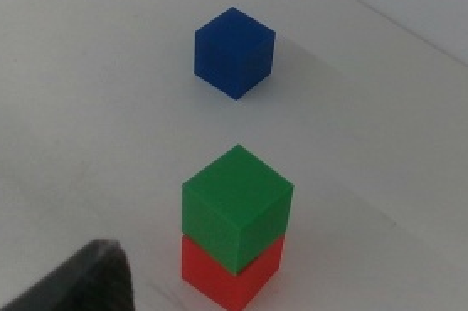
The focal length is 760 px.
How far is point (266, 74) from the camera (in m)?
0.685
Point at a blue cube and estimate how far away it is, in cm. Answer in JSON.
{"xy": [234, 39], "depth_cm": 64.3}
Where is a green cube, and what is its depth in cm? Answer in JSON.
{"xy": [238, 195], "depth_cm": 46.7}
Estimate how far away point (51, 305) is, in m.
0.091
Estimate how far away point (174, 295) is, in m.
0.529
